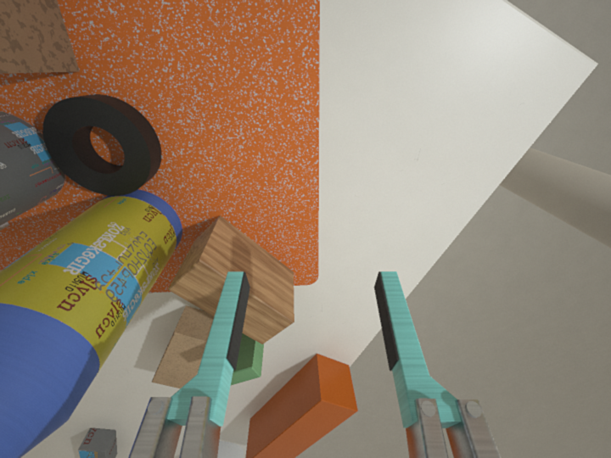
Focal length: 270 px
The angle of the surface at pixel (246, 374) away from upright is 89°.
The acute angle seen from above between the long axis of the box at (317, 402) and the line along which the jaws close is 56°.
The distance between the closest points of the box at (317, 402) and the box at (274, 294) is 0.119 meters.
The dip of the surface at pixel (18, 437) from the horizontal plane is 63°.
